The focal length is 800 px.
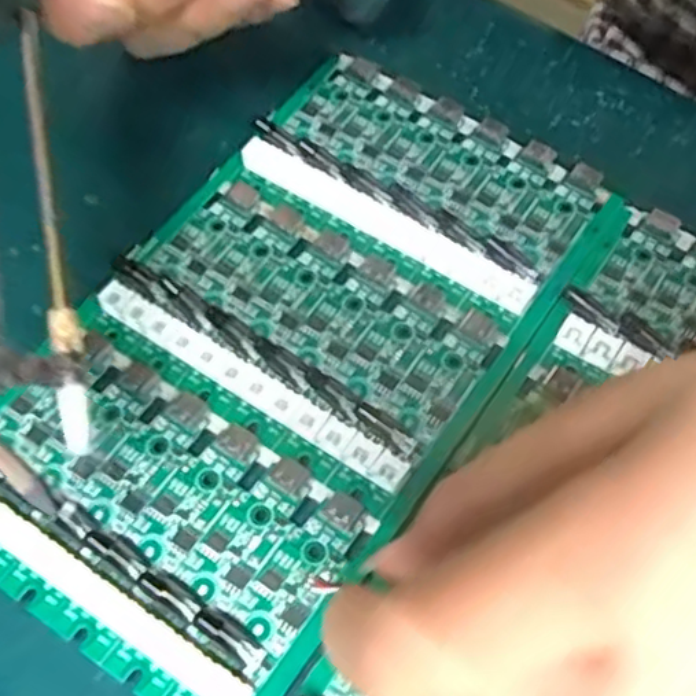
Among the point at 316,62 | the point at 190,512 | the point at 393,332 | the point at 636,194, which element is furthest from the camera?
the point at 316,62

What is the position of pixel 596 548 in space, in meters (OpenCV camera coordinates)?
(0.036, 0.029, 0.113)

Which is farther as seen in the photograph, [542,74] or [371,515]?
[542,74]

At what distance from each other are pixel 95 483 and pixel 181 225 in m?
0.082

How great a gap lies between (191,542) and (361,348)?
6.8cm

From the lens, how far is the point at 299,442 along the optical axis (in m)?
0.202

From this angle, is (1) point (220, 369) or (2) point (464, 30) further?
(2) point (464, 30)

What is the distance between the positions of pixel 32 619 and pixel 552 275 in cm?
16.2

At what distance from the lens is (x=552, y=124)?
261 millimetres

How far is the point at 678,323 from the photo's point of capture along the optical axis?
0.218 metres

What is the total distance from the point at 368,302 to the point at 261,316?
0.098ft

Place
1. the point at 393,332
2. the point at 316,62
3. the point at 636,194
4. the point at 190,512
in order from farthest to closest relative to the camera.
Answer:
the point at 316,62, the point at 636,194, the point at 393,332, the point at 190,512

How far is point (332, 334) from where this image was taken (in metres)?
0.218

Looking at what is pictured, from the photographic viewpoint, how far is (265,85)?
26.8 centimetres

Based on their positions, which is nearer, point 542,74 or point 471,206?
point 471,206

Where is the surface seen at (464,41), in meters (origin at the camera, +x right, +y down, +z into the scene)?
(0.039, -0.103, 0.279)

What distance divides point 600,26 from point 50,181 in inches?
9.74

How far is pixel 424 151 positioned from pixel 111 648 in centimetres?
16.7

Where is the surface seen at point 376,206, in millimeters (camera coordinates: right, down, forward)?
(9, -41, 240)

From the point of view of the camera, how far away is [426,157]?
250 mm

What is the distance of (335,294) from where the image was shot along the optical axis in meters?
0.225

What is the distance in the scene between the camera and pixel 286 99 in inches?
10.38

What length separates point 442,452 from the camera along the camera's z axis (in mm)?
201
